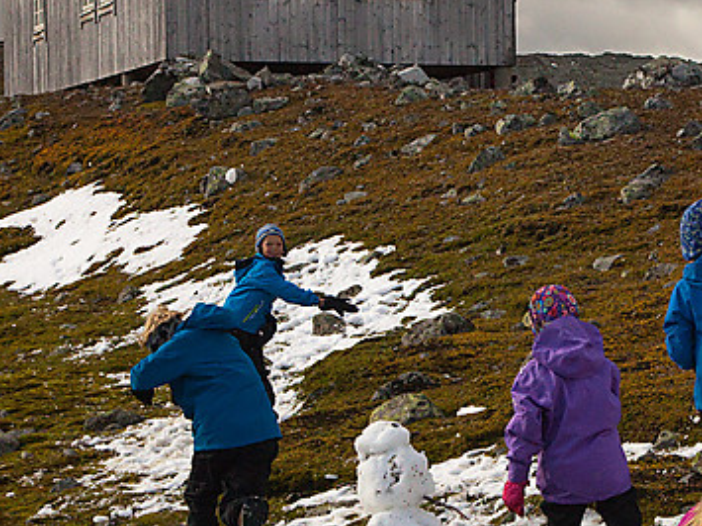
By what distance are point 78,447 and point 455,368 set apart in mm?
3959

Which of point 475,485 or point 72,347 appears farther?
point 72,347

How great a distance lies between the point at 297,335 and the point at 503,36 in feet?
67.4

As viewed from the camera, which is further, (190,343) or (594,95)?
(594,95)

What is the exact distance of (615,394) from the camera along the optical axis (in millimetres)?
7849

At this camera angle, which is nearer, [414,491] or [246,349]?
[414,491]

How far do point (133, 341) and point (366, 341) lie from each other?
13.3 feet

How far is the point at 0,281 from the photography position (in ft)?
81.9

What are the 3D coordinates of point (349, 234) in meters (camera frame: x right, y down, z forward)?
(-0.02, -0.43, 20.65)

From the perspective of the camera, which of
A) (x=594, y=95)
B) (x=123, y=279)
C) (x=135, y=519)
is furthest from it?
(x=594, y=95)

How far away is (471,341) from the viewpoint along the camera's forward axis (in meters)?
15.2

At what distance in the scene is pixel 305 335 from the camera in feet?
57.3

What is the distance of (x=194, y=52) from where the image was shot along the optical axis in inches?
1374

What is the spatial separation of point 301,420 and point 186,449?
1.16 meters

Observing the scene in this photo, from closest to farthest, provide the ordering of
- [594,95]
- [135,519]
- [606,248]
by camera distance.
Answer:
[135,519] < [606,248] < [594,95]

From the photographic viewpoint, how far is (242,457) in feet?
33.2

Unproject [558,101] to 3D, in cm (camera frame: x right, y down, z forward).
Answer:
(400, -312, 2646)

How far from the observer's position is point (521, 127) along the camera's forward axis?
2454cm

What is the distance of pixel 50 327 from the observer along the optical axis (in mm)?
21099

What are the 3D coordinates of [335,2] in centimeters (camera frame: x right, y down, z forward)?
(-38, -656, 3524)

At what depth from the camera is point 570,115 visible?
25022mm

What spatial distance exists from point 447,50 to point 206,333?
26.5m

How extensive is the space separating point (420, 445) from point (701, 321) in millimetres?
4176
